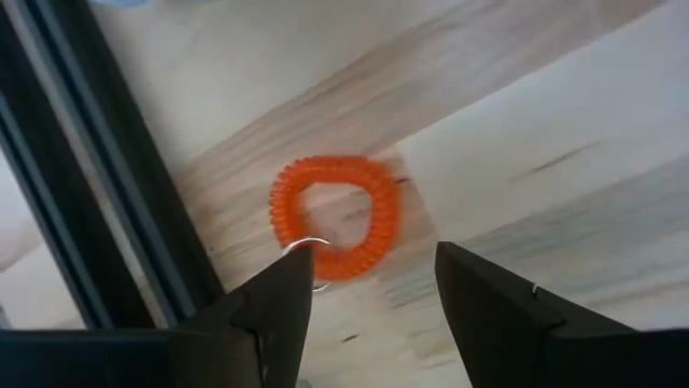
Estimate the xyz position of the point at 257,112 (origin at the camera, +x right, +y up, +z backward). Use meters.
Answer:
(-0.038, 0.036, -0.148)

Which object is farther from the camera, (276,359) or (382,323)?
(382,323)

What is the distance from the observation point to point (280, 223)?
0.145m

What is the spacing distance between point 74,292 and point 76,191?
0.165ft

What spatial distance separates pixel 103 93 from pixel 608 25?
197mm

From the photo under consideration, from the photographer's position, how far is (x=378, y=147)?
13.3 cm

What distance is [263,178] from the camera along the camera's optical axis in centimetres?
15.1

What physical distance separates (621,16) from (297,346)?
0.431 feet

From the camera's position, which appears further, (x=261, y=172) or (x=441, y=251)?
(x=261, y=172)

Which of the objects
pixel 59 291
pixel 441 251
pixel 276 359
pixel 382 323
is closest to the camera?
pixel 276 359

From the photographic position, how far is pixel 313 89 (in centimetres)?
13.8

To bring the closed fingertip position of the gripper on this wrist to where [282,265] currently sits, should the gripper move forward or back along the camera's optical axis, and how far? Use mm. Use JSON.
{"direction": "back", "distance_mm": 23}

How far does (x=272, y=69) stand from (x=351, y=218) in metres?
0.069

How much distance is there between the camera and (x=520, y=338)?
0.064 metres

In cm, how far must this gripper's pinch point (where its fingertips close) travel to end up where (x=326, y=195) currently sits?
4.3

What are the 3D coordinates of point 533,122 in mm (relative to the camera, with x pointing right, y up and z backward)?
(62, 25, -114)

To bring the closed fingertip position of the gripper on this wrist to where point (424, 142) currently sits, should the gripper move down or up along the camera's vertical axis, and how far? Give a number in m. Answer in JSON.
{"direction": "up", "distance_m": 0.039}

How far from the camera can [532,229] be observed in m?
0.119

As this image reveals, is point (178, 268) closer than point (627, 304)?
No

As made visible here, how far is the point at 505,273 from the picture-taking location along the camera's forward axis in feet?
0.270

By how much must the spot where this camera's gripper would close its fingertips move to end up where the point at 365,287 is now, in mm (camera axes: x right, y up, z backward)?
(-2, -18, -34)

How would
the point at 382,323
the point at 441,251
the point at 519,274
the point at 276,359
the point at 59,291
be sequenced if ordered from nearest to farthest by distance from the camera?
the point at 276,359, the point at 441,251, the point at 519,274, the point at 382,323, the point at 59,291

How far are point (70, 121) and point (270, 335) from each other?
0.573 ft

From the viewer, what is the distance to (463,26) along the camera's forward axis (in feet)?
0.384

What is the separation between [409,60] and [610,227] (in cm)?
8.7

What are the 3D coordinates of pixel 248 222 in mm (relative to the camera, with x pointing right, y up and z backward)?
(-44, -11, -157)

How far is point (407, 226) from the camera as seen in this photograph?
0.134 m
